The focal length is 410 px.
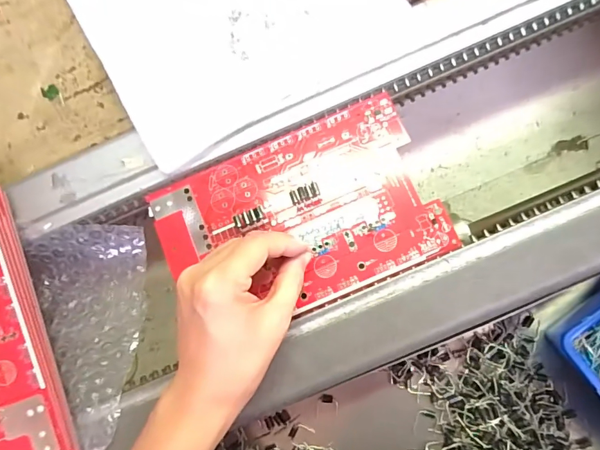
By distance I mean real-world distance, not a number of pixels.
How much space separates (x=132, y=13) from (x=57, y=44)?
0.230ft

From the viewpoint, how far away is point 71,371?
0.299 meters

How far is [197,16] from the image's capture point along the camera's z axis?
1.057ft

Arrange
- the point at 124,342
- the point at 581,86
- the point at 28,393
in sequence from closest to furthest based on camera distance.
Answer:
the point at 28,393 < the point at 124,342 < the point at 581,86

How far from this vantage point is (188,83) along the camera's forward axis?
31.1 cm

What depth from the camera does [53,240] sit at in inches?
12.68

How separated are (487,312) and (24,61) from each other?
0.402 metres

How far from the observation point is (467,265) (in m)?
0.272

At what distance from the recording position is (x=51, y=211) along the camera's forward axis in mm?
316

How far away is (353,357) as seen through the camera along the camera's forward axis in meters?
0.269

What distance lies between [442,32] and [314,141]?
122 mm

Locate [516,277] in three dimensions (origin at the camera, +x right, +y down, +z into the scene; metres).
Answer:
(0.143, 0.035, 0.266)

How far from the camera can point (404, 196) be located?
0.296m

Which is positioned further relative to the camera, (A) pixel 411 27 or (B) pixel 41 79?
(B) pixel 41 79

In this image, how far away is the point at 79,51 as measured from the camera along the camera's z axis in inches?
13.56

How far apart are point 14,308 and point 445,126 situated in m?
0.390

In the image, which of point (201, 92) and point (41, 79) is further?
point (41, 79)

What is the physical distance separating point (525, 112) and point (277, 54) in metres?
0.255

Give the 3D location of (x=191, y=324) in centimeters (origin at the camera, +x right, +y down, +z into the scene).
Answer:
(-6.1, 5.6, 23.4)

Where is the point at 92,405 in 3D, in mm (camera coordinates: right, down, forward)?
(-143, 125, 287)

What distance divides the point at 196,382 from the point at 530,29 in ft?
1.125

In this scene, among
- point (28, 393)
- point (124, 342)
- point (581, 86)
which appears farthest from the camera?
point (581, 86)

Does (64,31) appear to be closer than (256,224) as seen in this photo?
No
